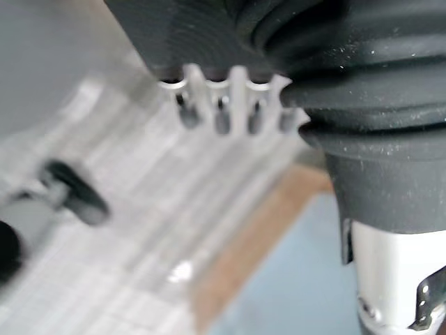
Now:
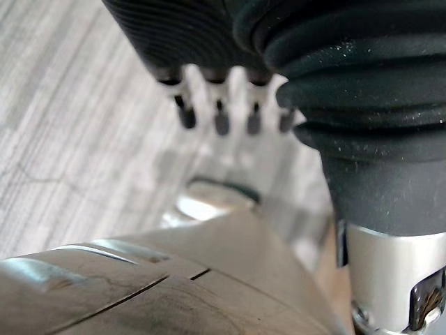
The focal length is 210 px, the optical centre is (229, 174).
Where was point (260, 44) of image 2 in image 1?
on the gripper
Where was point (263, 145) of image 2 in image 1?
hidden
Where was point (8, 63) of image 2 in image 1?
out of view
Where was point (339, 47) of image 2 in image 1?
on the gripper
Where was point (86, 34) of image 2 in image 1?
out of view
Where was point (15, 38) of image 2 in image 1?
out of view
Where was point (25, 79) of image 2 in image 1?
out of view
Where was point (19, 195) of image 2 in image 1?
out of view
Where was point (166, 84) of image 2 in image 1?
on the gripper
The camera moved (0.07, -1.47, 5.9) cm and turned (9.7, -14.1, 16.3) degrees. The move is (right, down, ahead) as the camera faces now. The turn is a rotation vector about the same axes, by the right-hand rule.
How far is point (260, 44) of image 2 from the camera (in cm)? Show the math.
In image 1: it moves with the camera, so can't triangulate
Estimated depth ≈ 6.9 cm
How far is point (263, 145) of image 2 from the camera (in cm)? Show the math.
In image 1: hidden, so can't triangulate
Estimated depth ≈ 51.5 cm
